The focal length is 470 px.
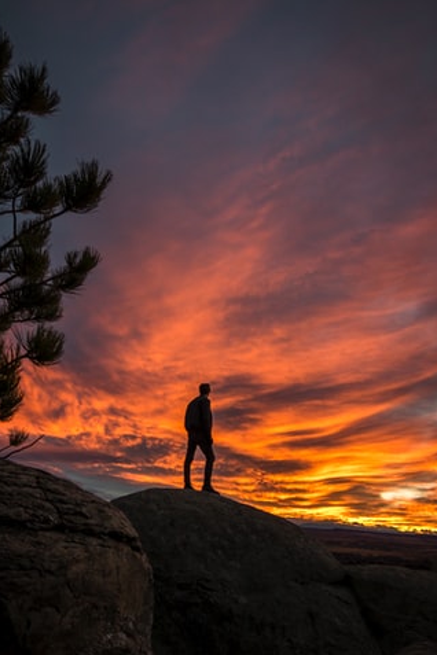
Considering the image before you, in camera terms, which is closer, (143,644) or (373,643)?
(143,644)

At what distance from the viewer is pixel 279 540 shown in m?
9.14

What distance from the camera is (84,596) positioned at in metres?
4.86

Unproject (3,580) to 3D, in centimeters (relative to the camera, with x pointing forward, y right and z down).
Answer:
(451, -214, 252)

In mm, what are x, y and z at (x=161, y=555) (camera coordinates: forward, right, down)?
(8016, -992, 3968)

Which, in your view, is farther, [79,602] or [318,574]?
[318,574]

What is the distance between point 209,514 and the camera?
30.1ft

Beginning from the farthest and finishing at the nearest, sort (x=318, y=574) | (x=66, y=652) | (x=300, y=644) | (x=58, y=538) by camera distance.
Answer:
(x=318, y=574)
(x=300, y=644)
(x=58, y=538)
(x=66, y=652)

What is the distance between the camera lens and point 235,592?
769cm

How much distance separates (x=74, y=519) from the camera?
5663 mm

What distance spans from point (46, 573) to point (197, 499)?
5258 millimetres

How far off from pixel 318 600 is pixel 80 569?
4.94 metres

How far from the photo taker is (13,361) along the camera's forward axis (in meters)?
6.69

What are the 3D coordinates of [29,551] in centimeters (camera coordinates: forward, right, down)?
(491, -204, 242)

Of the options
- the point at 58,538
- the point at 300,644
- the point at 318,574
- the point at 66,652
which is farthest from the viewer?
the point at 318,574

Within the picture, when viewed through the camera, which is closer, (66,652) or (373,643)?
(66,652)

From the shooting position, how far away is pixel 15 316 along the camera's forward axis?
8273 millimetres

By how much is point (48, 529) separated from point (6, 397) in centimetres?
231

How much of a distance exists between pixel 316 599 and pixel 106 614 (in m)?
4.64

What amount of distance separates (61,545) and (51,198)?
5623 mm

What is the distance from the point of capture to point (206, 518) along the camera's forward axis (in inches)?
355

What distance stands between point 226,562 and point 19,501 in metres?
4.23

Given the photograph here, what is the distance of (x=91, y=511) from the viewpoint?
19.6 feet
